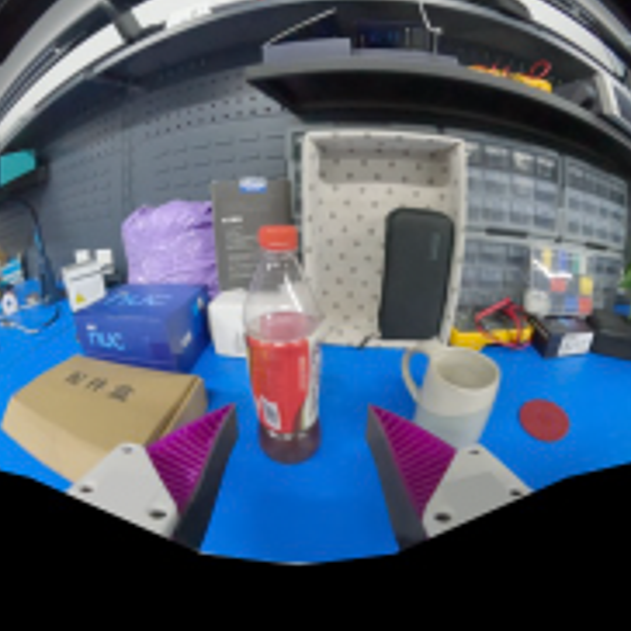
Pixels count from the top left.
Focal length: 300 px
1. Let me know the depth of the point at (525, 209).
457 millimetres
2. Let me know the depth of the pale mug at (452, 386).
251 millimetres
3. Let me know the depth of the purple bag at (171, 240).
526 millimetres
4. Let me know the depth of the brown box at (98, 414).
247 millimetres
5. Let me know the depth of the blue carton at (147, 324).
388 millimetres
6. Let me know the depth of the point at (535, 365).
426 millimetres
